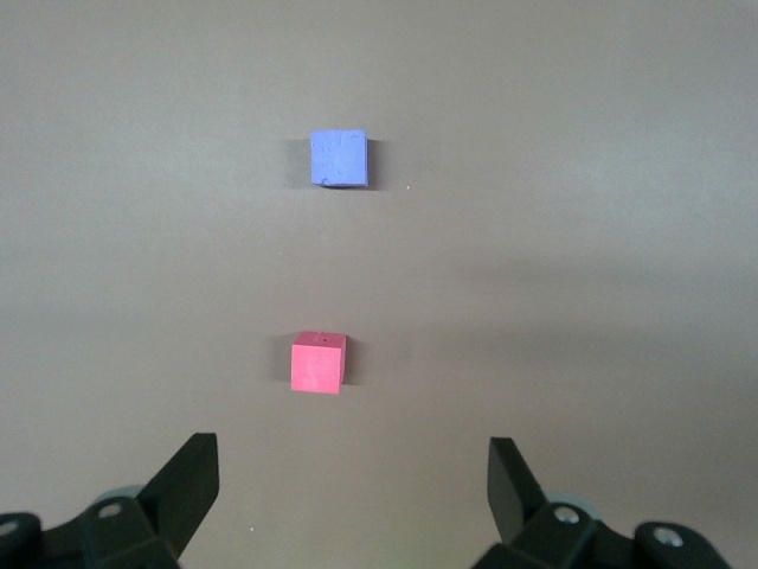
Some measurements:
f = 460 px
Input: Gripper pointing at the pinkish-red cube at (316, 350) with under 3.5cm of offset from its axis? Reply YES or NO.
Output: NO
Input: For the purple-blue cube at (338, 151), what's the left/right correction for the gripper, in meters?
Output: 0.040m left
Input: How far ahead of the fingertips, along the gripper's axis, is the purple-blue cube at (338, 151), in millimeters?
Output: 368mm
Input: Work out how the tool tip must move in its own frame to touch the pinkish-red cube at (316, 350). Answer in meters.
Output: 0.070m left, 0.045m down, 0.388m forward
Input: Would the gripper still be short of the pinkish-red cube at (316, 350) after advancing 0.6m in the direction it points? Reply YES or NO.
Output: NO
